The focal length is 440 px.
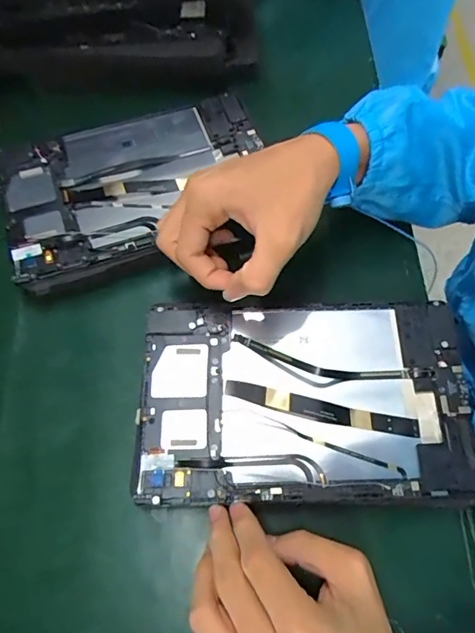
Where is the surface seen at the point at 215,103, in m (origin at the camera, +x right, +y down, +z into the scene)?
(-0.021, -0.206, 0.447)

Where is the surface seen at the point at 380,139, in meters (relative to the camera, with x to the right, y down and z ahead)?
(0.104, -0.127, 0.326)

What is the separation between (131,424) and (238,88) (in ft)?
1.216

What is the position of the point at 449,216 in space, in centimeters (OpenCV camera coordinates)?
(19.0, -8.9, 39.5)

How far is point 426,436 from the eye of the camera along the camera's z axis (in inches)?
12.08

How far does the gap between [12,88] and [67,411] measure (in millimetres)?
342

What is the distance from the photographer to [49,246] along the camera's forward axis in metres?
0.383

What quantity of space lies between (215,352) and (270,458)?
0.295 feet

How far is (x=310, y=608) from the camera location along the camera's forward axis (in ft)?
0.714

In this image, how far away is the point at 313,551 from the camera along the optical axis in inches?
10.31

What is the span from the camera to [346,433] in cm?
31.2

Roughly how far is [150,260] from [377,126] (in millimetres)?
206

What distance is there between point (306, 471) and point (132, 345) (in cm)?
17.3

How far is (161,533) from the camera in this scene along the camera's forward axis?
310 millimetres

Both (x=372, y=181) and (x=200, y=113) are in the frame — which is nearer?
(x=372, y=181)

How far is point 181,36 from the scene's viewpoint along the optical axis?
467 mm

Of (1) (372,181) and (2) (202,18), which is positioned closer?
(1) (372,181)

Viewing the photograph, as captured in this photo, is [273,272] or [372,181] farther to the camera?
[372,181]

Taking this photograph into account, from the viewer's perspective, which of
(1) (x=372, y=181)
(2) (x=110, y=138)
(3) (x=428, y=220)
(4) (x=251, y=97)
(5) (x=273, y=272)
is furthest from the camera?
(4) (x=251, y=97)

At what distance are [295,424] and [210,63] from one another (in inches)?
14.52

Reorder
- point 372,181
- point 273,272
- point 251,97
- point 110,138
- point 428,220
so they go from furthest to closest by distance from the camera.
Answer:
point 251,97, point 110,138, point 428,220, point 372,181, point 273,272

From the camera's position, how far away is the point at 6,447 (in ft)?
1.100

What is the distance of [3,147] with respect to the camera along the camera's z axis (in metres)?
0.432
